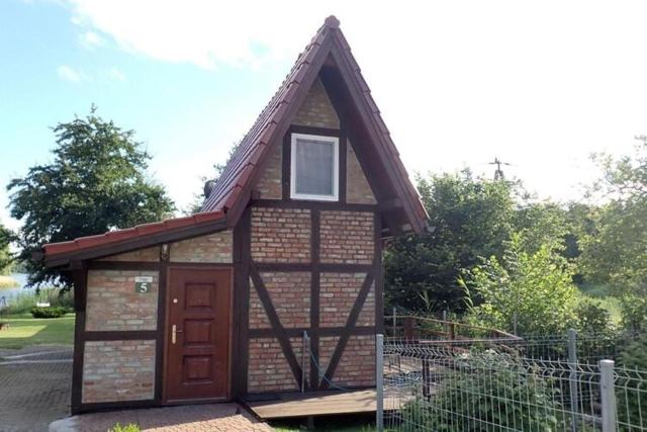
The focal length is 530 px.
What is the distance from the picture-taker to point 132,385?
811cm

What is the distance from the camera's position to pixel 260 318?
8.84 metres

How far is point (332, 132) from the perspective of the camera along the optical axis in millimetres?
9570

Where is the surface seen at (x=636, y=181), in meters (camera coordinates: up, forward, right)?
(0.83, 12.67, 7.52)

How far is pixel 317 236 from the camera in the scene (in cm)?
934

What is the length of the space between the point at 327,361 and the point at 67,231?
17.8 m

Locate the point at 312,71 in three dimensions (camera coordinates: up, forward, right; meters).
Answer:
(2.42, 8.82, -0.18)

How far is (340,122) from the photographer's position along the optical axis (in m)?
9.62

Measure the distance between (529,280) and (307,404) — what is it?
638cm

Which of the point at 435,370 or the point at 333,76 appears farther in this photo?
the point at 333,76

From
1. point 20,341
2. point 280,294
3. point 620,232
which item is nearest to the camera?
point 280,294

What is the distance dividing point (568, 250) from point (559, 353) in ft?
97.0

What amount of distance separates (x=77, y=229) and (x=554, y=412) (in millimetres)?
21681

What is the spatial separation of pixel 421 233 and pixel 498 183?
1218 centimetres

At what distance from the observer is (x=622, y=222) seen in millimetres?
12539

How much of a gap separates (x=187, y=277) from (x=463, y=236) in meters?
12.9

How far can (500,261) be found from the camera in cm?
1911

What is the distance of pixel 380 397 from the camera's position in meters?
7.09

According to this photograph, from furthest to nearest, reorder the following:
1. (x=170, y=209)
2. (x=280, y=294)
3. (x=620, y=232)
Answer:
(x=170, y=209) > (x=620, y=232) > (x=280, y=294)

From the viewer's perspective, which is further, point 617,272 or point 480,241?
point 480,241

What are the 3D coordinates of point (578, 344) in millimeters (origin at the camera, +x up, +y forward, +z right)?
(-2355, 9672, 4682)

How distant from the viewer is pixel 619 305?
13.0m

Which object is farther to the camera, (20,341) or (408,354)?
(20,341)
